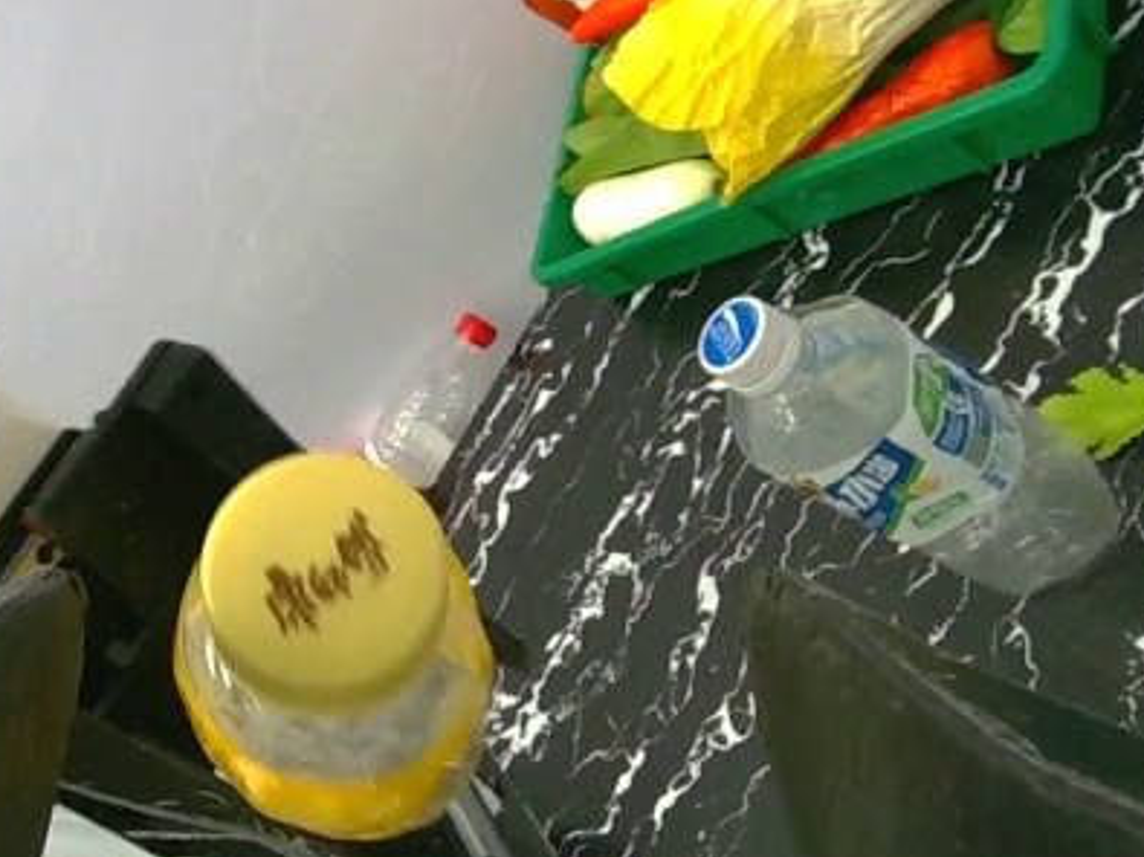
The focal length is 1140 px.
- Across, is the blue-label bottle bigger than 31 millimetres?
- Yep.
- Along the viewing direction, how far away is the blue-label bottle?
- 386 millimetres.
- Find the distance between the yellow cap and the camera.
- 131 millimetres.
